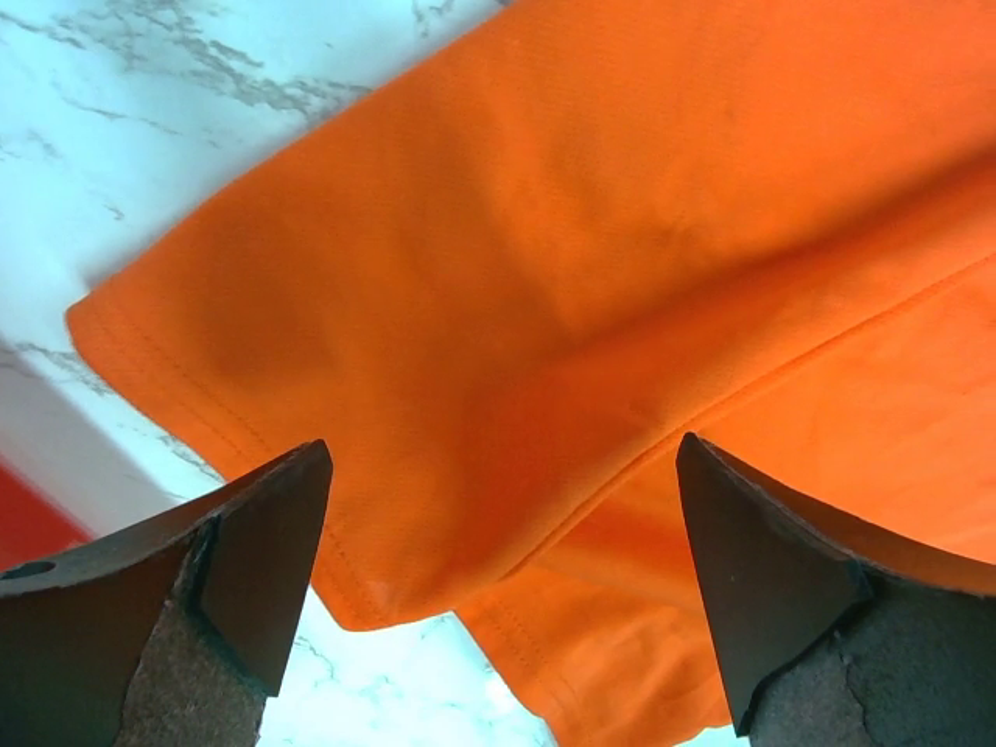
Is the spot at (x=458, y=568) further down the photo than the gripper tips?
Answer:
Yes.
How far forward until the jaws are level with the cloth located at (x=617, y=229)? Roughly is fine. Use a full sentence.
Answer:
Along the gripper's pointing direction, the cloth located at (x=617, y=229) lies ahead of the fingertips by 2 inches.
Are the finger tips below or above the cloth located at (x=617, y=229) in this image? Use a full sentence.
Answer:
The finger tips appear below the cloth located at (x=617, y=229) in the image.
